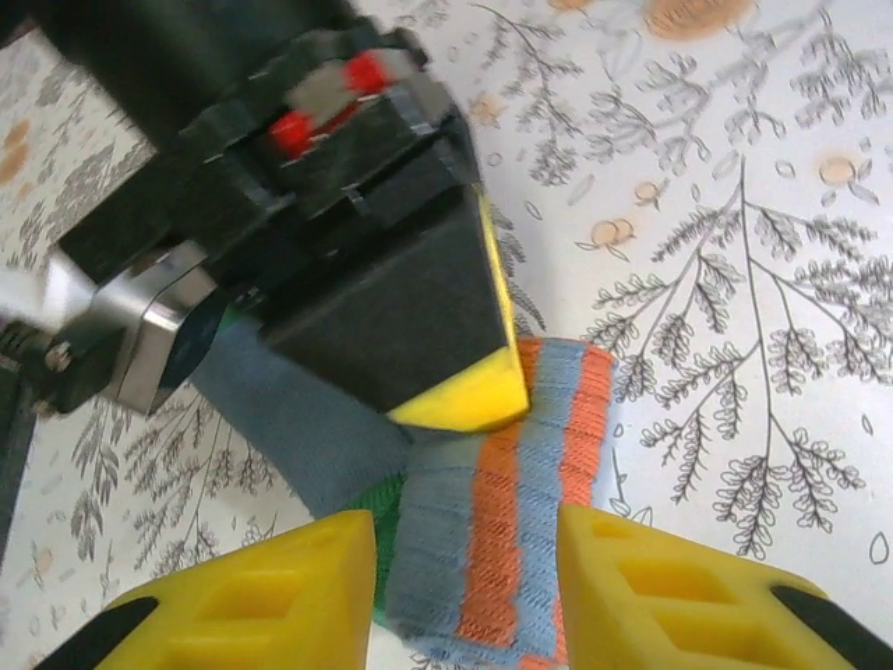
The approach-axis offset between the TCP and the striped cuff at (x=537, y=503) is 2.9 centimetres.
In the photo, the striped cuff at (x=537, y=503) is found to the right of the gripper.
